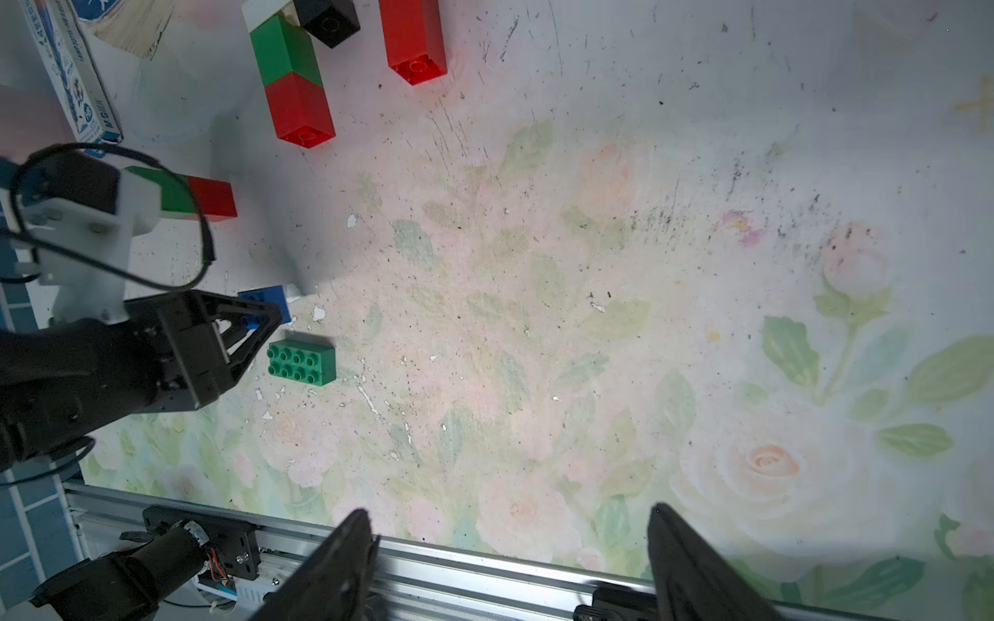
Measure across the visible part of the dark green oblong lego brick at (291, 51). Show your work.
Actual size ~ 4.5 cm
Edge pixels: (257, 61), (313, 46)
Size in the image = sqrt((313 - 257)**2 + (61 - 46)**2) = 58 px
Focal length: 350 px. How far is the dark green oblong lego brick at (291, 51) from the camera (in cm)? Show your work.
Distance from the camera = focal length * actual size / size in the image = 350 * 4.5 / 58 = 27.2 cm
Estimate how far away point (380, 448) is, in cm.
35.6
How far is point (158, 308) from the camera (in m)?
0.199
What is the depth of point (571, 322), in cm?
27.7
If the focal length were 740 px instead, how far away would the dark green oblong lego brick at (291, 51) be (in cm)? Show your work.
Distance from the camera = focal length * actual size / size in the image = 740 * 4.5 / 58 = 57.4 cm
